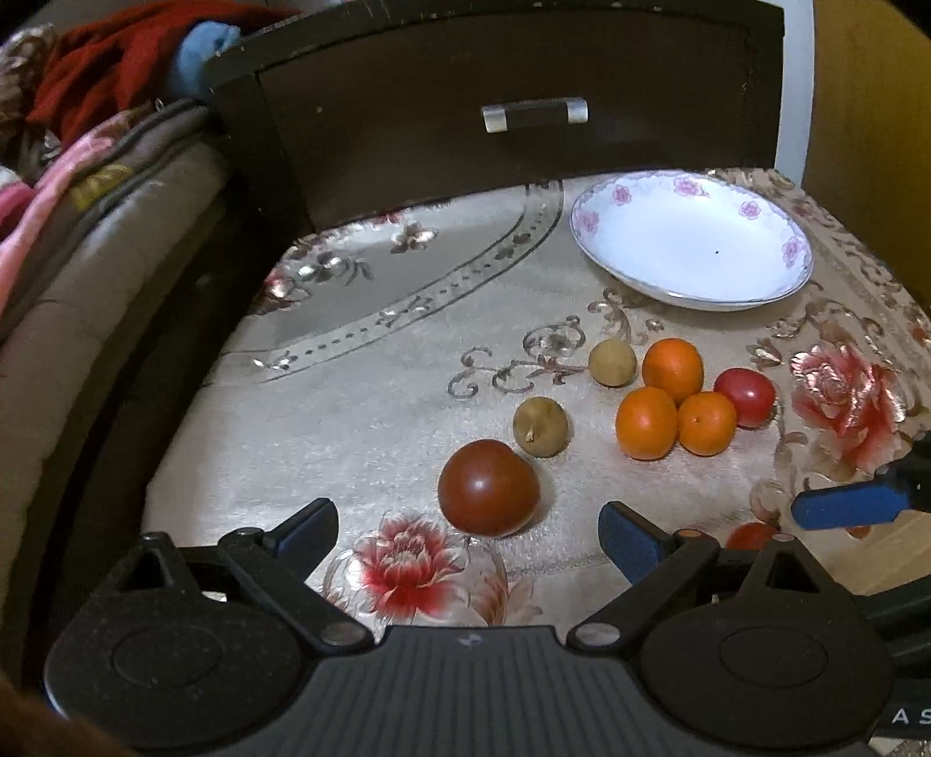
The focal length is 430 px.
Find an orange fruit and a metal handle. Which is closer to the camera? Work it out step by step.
Orange fruit: at (645, 424), depth ~ 18.2 cm
Metal handle: at (509, 116), depth ~ 29.8 cm
Depths: 18.2 < 29.8
Answer: orange fruit
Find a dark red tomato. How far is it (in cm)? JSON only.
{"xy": [751, 392], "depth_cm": 17.9}
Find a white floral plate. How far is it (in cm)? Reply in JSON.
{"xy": [690, 240], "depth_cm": 28.2}
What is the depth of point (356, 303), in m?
0.308
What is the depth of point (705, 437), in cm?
17.8
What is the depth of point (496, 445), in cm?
17.3
